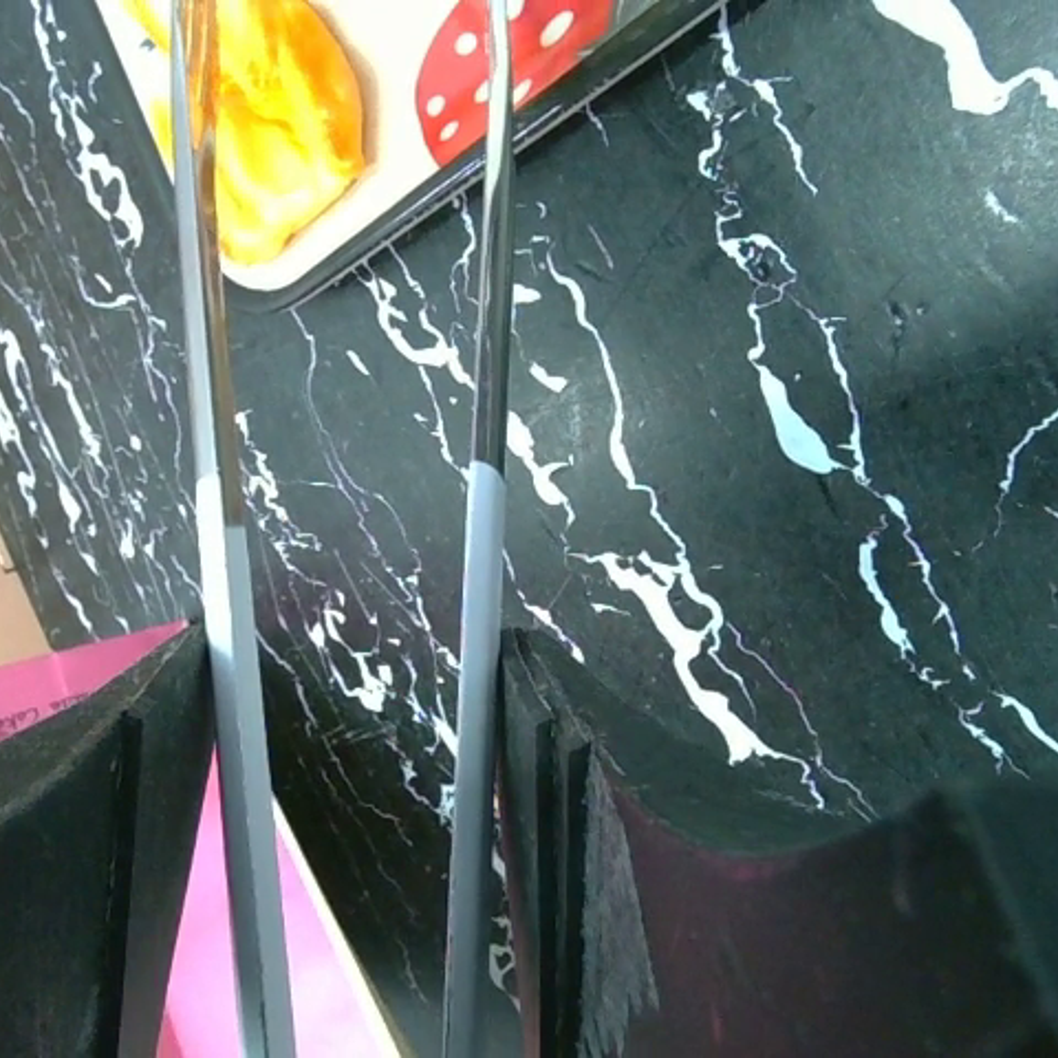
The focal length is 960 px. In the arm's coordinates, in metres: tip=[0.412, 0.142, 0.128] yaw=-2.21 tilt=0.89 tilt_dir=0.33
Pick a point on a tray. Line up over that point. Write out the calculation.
Tray: pixel (408, 181)
Going straight down, the gripper lands at: (705, 474)
Error right in the picture ≈ -0.086 m
Error up in the picture ≈ 0.061 m
Picture right, in the arm's axes = (cos(yaw), sin(yaw)) = (cos(-2.21), sin(-2.21)) = (-0.597, -0.803)
Picture up, in the arm's axes = (-sin(yaw), cos(yaw)) = (0.803, -0.597)
Move = error right × picture right + error up × picture up = -0.086 × (-0.597, -0.803) + 0.061 × (0.803, -0.597) = (0.100, 0.033) m
New position = tip + move = (0.412, 0.142) + (0.100, 0.033) = (0.512, 0.175) m
Length of the move = √(0.100² + 0.033²) = 0.105 m
Lined up before the move (within 0.02 m)? 0.105 ≥ 0.02, so no
